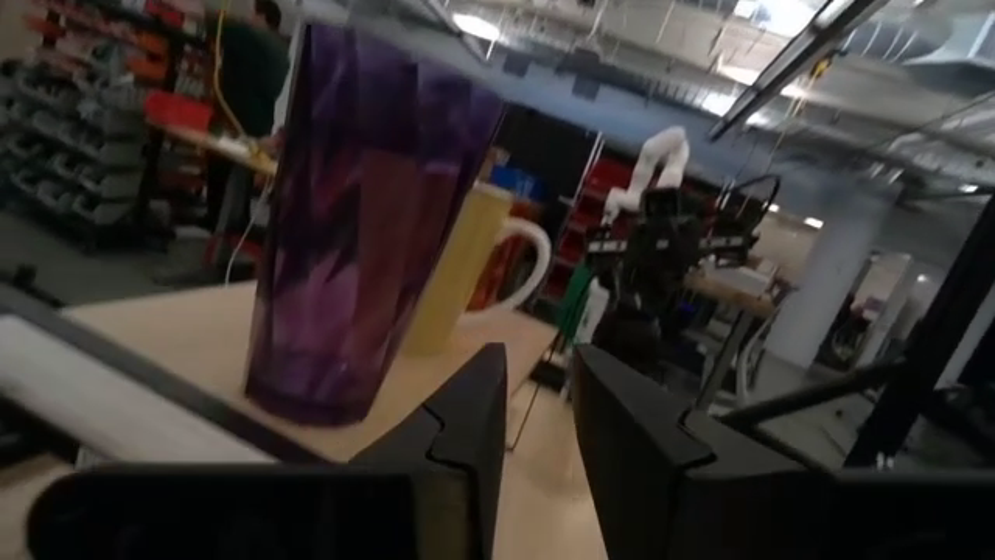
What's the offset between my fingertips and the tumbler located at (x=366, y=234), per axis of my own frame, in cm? The tumbler located at (x=366, y=234) is 6.5 cm to the left, 0.5 cm up and 10.2 cm forward.
